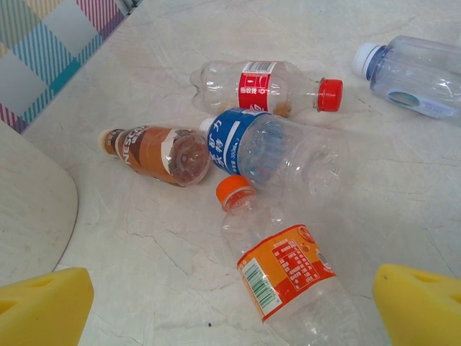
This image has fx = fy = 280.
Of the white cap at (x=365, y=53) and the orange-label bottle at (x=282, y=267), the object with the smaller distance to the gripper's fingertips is the orange-label bottle.
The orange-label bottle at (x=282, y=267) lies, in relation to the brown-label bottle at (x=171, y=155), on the right side of it in the image.
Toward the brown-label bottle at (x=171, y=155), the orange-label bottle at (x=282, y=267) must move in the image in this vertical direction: up.
